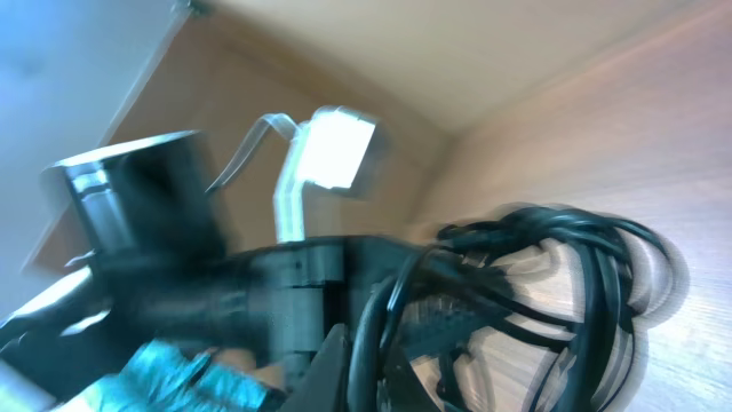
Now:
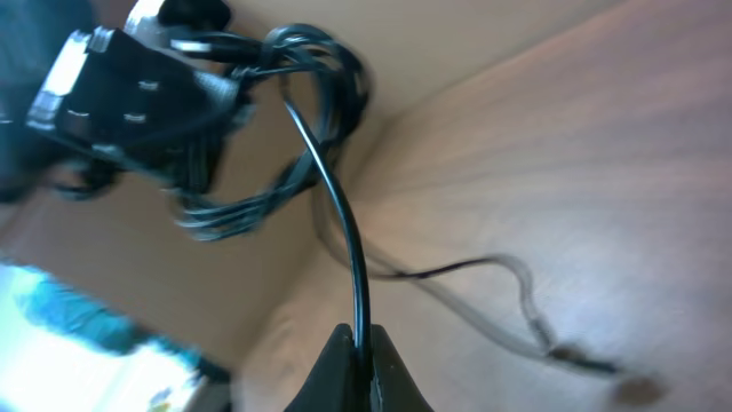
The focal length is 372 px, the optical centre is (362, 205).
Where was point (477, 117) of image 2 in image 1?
[573, 122]
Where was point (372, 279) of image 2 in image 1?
hidden
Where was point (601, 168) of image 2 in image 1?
out of view
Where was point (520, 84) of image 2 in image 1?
[627, 80]
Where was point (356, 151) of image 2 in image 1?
[420, 171]
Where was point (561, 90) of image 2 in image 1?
[693, 80]
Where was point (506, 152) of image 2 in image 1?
[626, 156]
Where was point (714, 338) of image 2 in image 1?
out of view
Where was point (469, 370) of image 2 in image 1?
out of view
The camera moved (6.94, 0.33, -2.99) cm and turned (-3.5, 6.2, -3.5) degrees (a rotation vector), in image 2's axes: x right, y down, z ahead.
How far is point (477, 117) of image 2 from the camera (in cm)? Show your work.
Same point in image 1: (573, 122)
Lens distortion: small
With the camera's turn undone = (573, 122) rotated by (3.5, -6.2, 3.5) degrees = (530, 114)
Shift in x = 530 − 477 = 53 px
Pixels from centre = 530 − 362 = 168 px
Depth = (focal length × move right − pixels from centre × move ahead) ÷ shift = (372 × 6.94 − 168 × (-2.99)) ÷ 53 = (2581.68 − (-502.32)) ÷ 53 = 3084 ÷ 53 = 58.2 cm
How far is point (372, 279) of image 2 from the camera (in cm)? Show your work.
Same point in image 1: hidden, so can't triangulate
Depth by eye ≈ 57.1 cm
